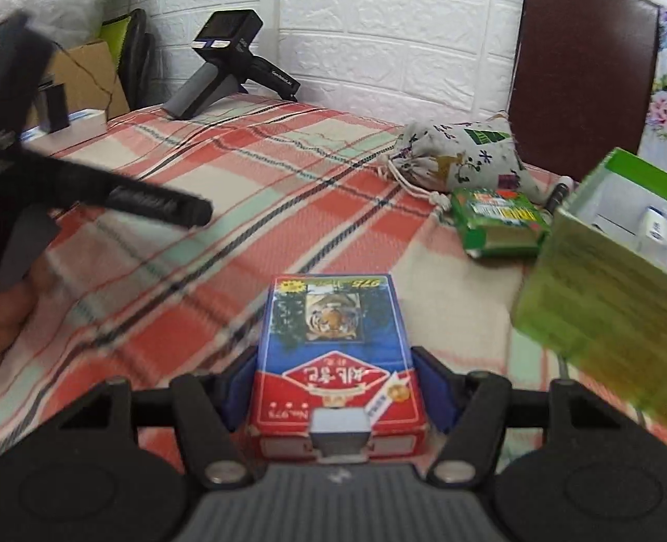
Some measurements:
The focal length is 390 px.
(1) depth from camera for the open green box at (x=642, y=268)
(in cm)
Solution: 11.8 cm
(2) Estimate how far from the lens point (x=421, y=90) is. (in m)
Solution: 0.471 m
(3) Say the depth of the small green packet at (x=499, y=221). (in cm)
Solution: 23.1 cm
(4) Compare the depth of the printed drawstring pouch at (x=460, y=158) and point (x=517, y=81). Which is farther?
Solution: point (x=517, y=81)
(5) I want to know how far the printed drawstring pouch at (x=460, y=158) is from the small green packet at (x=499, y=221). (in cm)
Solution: 7.3 cm
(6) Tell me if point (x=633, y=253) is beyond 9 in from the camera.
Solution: no
